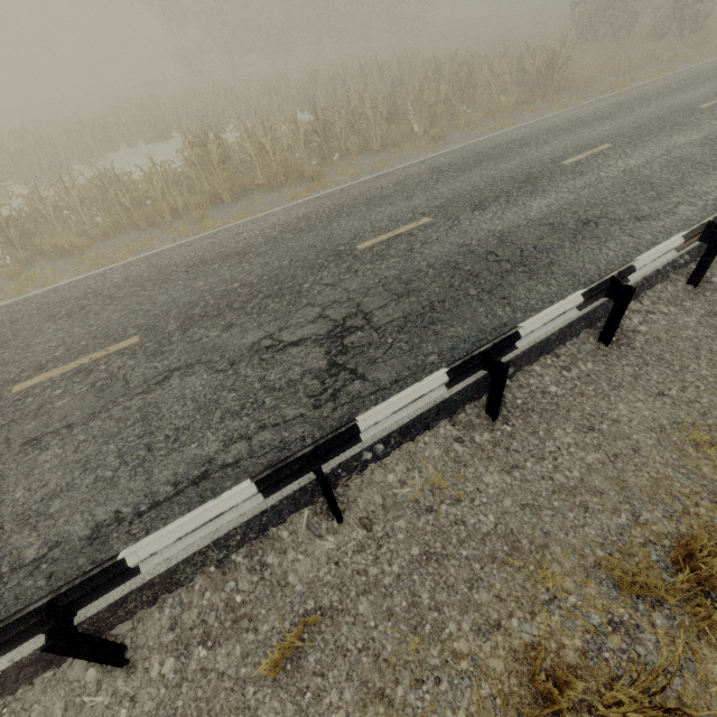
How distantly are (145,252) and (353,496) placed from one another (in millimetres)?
8233

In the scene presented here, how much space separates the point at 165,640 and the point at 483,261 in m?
6.25

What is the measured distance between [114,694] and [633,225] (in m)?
9.09

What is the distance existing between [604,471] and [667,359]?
197 cm

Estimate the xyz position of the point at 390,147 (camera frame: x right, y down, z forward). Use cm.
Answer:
(107, -709, 1204)

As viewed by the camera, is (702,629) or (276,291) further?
(276,291)

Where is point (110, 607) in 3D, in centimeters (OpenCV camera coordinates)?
(-214, 215, 310)

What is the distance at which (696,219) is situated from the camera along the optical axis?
6293 millimetres

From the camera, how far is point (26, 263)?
916cm

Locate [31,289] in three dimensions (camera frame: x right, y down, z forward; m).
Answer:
(-7.22, -1.52, 7.93)

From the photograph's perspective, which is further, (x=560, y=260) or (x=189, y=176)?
(x=189, y=176)

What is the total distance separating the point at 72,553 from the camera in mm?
3416

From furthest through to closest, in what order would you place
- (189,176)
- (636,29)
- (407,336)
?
(636,29) → (189,176) → (407,336)

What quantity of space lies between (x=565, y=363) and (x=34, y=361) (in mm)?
7754

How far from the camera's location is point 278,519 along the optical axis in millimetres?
3527

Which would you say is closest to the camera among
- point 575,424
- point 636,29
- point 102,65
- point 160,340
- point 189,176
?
point 575,424

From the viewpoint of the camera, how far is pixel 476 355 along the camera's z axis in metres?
3.67

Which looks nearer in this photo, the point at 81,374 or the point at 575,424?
the point at 575,424

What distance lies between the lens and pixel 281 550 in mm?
3350

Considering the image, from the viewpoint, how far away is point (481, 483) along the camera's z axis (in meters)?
3.60

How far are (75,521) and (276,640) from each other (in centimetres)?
240

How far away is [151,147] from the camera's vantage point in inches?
787
